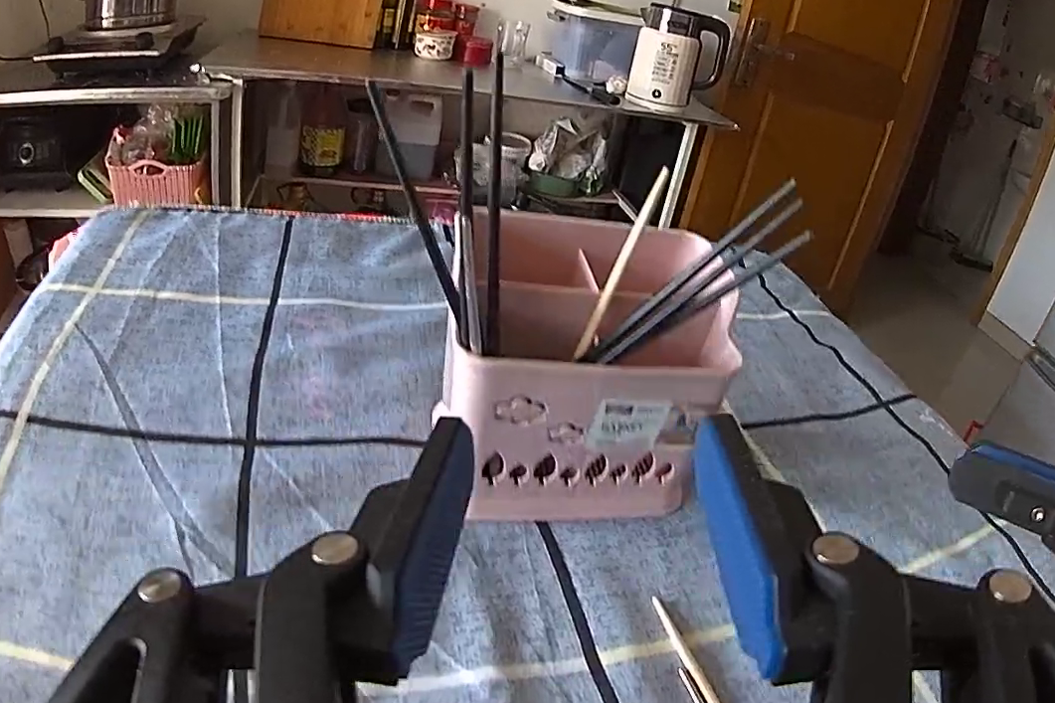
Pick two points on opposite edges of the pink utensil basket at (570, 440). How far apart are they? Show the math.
True span ≈ 14.2 cm
Opposite edges: (445, 359), (725, 392)
Apparent span = √((725 − 445)² + (392 − 359)²) = 282 px
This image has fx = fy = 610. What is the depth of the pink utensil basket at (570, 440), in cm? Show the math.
Distance = focal length × true span / apparent span = 610 × 14.2 / 282 = 30.7 cm
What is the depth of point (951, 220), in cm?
343.8
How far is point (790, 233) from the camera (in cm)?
180.7
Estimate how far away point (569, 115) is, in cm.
151.3
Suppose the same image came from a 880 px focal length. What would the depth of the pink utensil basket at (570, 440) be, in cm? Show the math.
Distance = focal length × true span / apparent span = 880 × 14.2 / 282 = 44.3 cm
